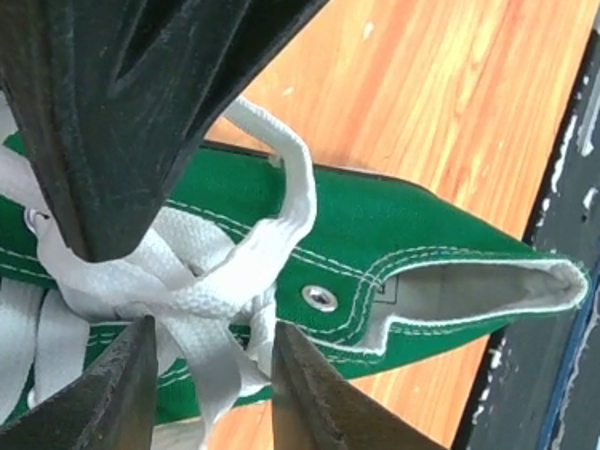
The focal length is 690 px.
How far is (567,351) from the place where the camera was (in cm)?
38.3

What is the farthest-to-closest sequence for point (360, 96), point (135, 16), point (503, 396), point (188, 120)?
point (503, 396), point (360, 96), point (188, 120), point (135, 16)

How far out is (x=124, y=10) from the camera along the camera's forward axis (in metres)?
0.075

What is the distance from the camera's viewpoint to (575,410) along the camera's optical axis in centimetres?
39.2

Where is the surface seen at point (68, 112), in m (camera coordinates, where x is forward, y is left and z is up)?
(0.078, 0.027, 0.013)

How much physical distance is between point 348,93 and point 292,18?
169mm

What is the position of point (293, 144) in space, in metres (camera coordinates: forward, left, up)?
(0.192, 0.002, 0.022)

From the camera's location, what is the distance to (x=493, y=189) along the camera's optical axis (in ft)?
1.086

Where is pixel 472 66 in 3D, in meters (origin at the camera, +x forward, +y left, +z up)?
(0.315, -0.074, 0.069)

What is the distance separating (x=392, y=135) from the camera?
0.284 metres

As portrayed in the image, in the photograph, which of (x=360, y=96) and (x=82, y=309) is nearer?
(x=82, y=309)

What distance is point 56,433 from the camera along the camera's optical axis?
3.28 inches

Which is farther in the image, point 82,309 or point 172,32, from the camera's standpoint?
point 82,309

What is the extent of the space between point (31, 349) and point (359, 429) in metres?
0.080

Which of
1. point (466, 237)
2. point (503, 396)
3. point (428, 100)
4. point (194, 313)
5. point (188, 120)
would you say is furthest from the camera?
point (503, 396)

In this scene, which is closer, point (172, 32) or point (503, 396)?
point (172, 32)

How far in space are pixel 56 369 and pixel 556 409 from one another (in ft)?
1.010

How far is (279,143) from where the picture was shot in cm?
19.3

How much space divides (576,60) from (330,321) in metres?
0.260

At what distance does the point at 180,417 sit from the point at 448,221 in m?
0.108

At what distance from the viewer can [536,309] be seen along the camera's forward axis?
0.225 meters

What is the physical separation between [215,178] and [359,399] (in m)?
0.092

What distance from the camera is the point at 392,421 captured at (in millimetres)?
96
